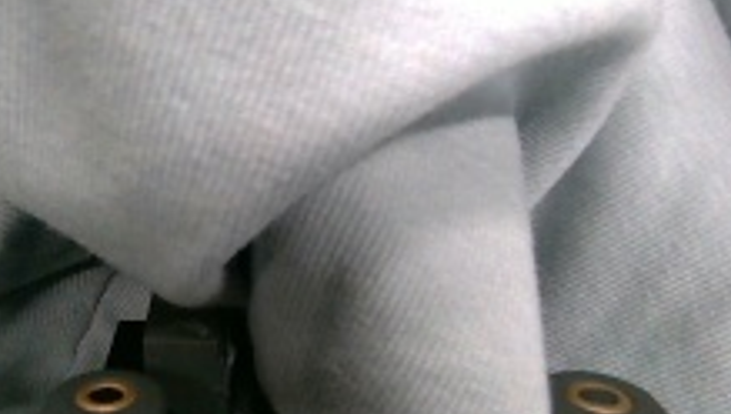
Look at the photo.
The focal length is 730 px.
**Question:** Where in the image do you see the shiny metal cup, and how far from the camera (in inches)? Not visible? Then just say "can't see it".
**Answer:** can't see it

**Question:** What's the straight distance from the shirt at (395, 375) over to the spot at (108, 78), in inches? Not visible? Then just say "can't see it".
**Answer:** 1.5 in

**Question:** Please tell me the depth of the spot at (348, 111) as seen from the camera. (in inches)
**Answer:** 2.6 in

